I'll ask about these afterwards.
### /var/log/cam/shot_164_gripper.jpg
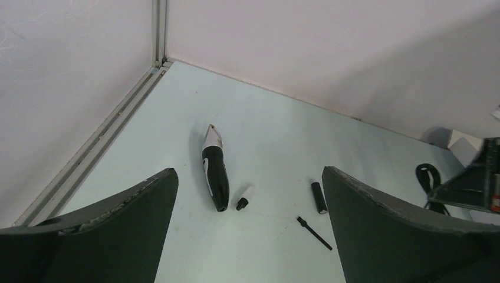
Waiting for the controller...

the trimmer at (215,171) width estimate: 39 millimetres
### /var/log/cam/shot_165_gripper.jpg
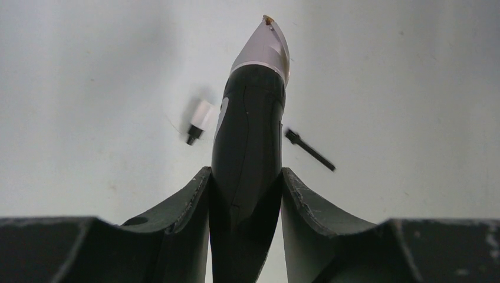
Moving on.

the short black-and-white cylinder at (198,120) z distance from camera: 296 millimetres
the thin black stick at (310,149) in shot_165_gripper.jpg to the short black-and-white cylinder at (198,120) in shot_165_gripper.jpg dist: 143 millimetres
